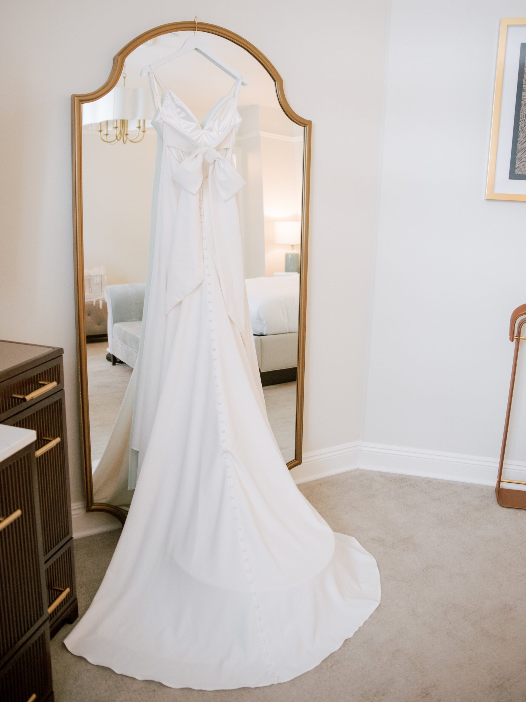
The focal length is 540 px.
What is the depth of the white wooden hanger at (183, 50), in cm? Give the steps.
Edges: (140, 72), (246, 82)
Actual size ≈ 39.8 cm
Size in pixels = √((246 − 140)² + (82 − 72)²) = 106 px
Distance from the camera = focal length × actual size / size in pixels = 540 × 39.8 / 106 = 202.8 cm
